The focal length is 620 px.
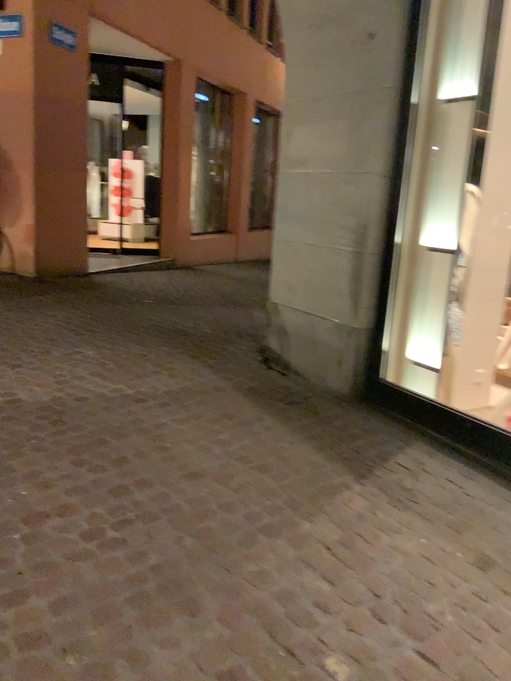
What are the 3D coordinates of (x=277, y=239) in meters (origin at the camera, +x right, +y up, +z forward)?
(0.14, 0.66, 4.05)

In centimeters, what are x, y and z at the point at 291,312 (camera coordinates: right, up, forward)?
(24, 19, 410)

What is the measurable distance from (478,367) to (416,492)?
6.12 ft

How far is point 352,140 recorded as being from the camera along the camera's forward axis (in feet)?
11.4

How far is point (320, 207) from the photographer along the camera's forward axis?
3.87 m

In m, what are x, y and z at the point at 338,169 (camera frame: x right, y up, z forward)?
(0.48, 1.00, 3.60)

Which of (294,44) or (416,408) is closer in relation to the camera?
(416,408)

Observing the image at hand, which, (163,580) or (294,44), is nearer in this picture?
(163,580)

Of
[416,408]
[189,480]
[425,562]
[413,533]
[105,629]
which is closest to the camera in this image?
[105,629]

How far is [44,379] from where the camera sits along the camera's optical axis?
11.9ft

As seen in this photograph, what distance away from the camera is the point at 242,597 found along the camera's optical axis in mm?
1970

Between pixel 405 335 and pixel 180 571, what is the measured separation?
223cm

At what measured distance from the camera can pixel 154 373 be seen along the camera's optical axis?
12.8ft

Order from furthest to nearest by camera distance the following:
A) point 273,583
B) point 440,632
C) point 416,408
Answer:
point 416,408, point 273,583, point 440,632

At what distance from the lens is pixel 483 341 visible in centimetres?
425

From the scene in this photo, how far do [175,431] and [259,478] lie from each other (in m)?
0.60

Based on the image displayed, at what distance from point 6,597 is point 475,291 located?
339 cm

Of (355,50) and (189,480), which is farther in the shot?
(355,50)

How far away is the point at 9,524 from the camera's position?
2.24m

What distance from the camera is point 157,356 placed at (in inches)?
166

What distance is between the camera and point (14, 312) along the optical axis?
486 centimetres

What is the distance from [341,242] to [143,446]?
1676 mm

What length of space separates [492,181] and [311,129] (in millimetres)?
1220
